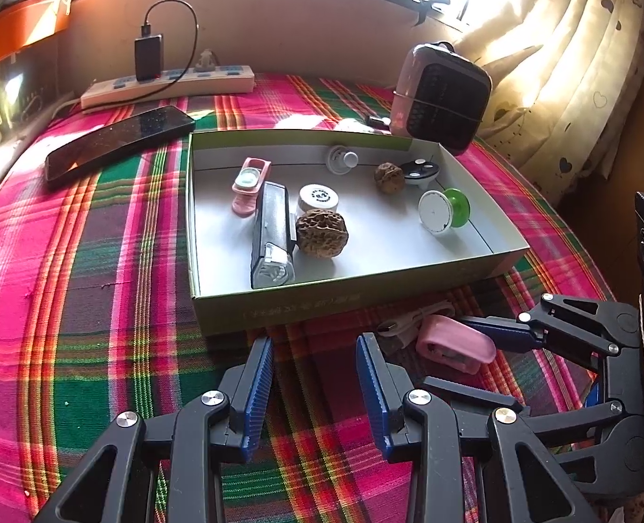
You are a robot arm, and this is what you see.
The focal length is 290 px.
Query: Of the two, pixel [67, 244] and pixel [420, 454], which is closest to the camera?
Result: Closer: pixel [420, 454]
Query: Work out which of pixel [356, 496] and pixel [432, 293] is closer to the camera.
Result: Pixel [356, 496] is the nearer one.
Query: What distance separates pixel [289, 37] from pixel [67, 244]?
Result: Best guess: 0.498 meters.
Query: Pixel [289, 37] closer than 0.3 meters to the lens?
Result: no
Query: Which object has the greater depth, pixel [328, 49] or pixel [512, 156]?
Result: Pixel [512, 156], I'd say.
